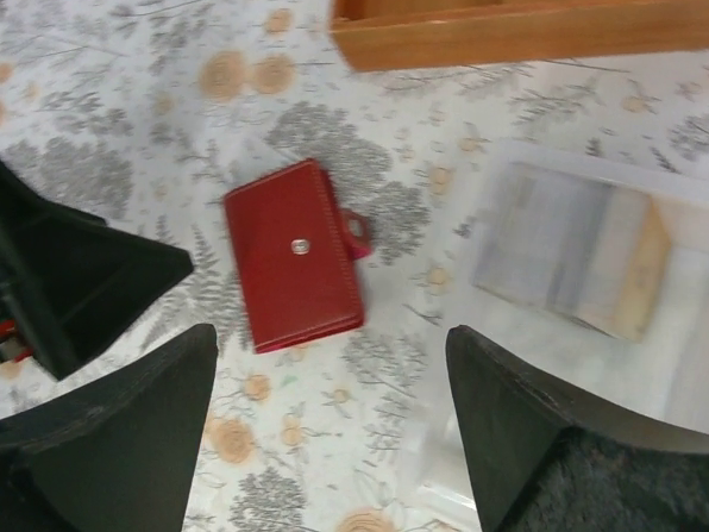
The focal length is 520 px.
[request] Range to point [315, 459], in cm?
[reply] Around 31.3 cm
[request] what depth is point [243, 390] at
In cm, please.
[reply] Around 33.4 cm
[request] Not the pixel distance, the real one: how far is point [361, 477] from point [161, 138], in cm?
[reply] Around 27.7 cm
[request] By how much does the camera's distance to point [161, 138] exceed its distance to point [702, 205], in cm?
[reply] Around 18.3 cm
[request] Find the distance between point [610, 88] and the camera. In cm, please.
[reply] Around 28.7 cm
